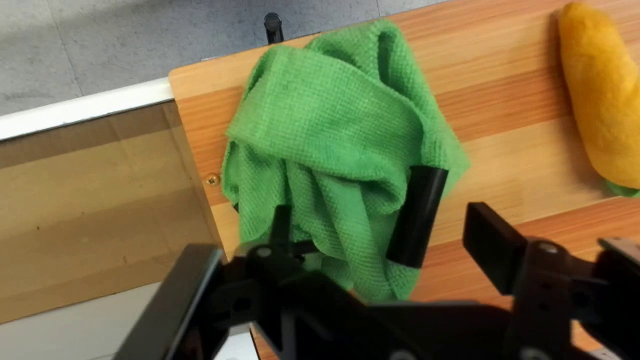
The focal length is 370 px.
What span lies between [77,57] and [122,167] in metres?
0.554

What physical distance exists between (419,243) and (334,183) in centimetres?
4.4

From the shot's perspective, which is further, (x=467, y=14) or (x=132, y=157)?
(x=132, y=157)

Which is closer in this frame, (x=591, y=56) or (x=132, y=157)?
(x=591, y=56)

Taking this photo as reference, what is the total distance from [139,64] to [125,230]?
1.675ft

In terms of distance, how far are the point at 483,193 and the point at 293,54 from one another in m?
0.140

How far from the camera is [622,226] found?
0.229 meters

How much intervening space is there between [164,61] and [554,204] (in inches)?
27.52

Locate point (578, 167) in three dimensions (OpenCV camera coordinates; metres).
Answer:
(0.153, -0.008, 0.217)

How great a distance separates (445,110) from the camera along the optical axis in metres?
0.204

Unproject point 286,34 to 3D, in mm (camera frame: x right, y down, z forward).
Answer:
(-63, -274, 689)

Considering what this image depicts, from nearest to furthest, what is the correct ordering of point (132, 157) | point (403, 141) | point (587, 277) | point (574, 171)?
1. point (587, 277)
2. point (403, 141)
3. point (574, 171)
4. point (132, 157)

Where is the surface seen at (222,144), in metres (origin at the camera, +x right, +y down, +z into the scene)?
(-0.054, -0.020, 0.203)

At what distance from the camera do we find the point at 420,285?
0.762ft

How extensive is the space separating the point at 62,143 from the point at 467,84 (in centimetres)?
28.6

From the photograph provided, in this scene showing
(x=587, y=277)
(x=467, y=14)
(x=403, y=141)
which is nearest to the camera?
(x=587, y=277)

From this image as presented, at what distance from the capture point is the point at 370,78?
0.493 ft

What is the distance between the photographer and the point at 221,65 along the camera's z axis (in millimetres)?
191

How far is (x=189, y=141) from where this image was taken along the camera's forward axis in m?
0.201

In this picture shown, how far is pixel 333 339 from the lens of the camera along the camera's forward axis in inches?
3.05

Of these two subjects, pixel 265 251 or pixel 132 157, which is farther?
pixel 132 157

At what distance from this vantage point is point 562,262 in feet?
0.364

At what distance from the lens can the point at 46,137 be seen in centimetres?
27.4
